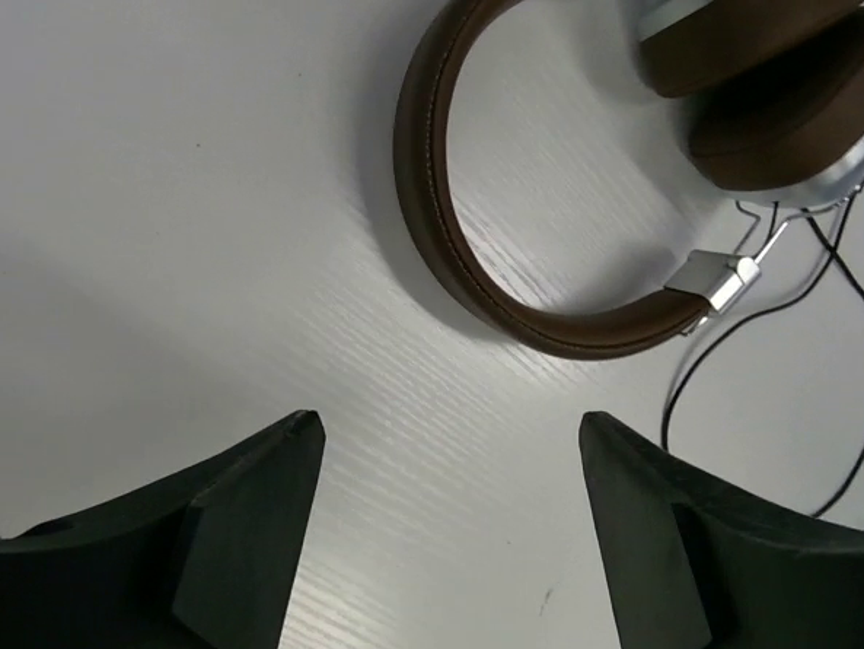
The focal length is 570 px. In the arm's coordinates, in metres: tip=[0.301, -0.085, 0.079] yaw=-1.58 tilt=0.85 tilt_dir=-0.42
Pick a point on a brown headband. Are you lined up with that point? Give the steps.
Brown headband: at (622, 331)
Where the gripper would land if lowered straight down: (377, 380)
Offset right in the picture ≈ 0.089 m
Offset up in the picture ≈ 0.017 m
Picture right, in the arm's axes = (cos(yaw), sin(yaw)) = (cos(-1.58), sin(-1.58)) = (-0.009, -1.000)
Picture up, in the arm's axes = (-sin(yaw), cos(yaw)) = (1.000, -0.009)
Move = offset right × picture right + offset up × picture up = 0.089 × (-0.009, -1.000) + 0.017 × (1.000, -0.009) = (0.016, -0.089) m
Target = tip + move = (0.301, -0.085) + (0.016, -0.089) = (0.317, -0.174) m
Length of the move = √(0.016² + (-0.089)²) = 0.090 m
Lined up (within 0.02 m)? 0.090 ≥ 0.02, so no
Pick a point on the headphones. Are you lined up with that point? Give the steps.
Headphones: at (807, 80)
Where the gripper would land if lowered straight down: (377, 380)
Offset right in the picture ≈ 0.141 m
Offset up in the picture ≈ 0.105 m
Picture right, in the arm's axes = (cos(yaw), sin(yaw)) = (cos(-1.58), sin(-1.58)) = (-0.009, -1.000)
Picture up, in the arm's axes = (-sin(yaw), cos(yaw)) = (1.000, -0.009)
Move = offset right × picture right + offset up × picture up = 0.141 × (-0.009, -1.000) + 0.105 × (1.000, -0.009) = (0.104, -0.142) m
Target = tip + move = (0.301, -0.085) + (0.104, -0.142) = (0.405, -0.227) m
Length of the move = √(0.104² + (-0.142)²) = 0.176 m
Lined up (within 0.02 m)? 0.176 ≥ 0.02, so no
